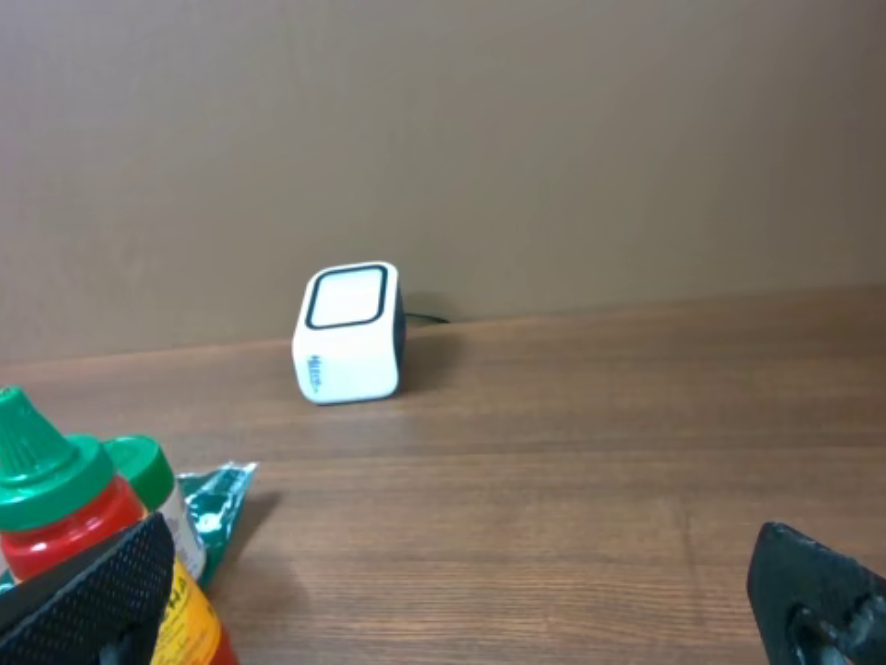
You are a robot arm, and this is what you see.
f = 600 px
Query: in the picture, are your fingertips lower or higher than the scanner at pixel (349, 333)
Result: Lower.
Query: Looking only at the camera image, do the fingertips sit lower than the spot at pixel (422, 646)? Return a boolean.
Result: False.
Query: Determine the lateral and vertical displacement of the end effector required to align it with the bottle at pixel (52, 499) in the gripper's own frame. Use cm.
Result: Left: 14.7 centimetres, down: 7.2 centimetres.
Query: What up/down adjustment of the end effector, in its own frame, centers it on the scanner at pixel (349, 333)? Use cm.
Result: Down: 14.5 centimetres.
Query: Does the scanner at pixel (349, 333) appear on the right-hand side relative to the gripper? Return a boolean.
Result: False
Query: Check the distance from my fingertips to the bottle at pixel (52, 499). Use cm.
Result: 18.9 centimetres.
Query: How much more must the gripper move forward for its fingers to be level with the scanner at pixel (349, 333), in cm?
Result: 39.6 centimetres.
